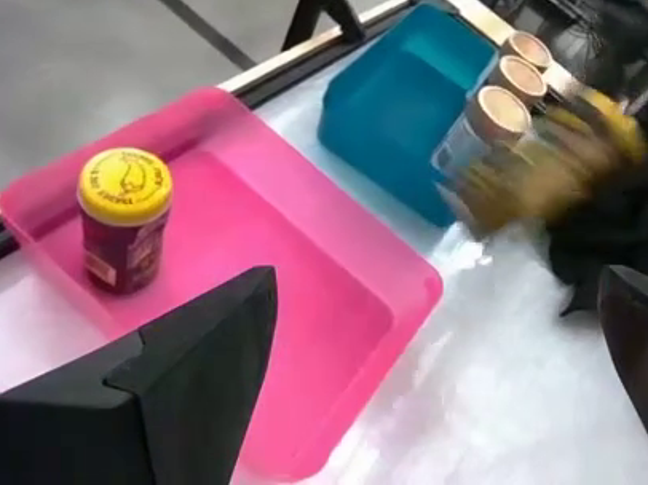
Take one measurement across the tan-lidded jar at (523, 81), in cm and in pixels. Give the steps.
Actual size ~ 6.1 cm
Opposite edges: (495, 65), (545, 94)
Size in the image = sqrt((545 - 495)**2 + (94 - 65)**2) = 58 px
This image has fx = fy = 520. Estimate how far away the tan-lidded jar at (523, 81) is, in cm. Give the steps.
Distance = focal length * actual size / size in the image = 520 * 6.1 / 58 = 54.7 cm
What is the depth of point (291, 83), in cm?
55.2
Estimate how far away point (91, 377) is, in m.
0.061
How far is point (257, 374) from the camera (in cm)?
9.5
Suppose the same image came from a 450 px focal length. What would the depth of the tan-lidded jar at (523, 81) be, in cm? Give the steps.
Distance = focal length * actual size / size in the image = 450 * 6.1 / 58 = 47.3 cm
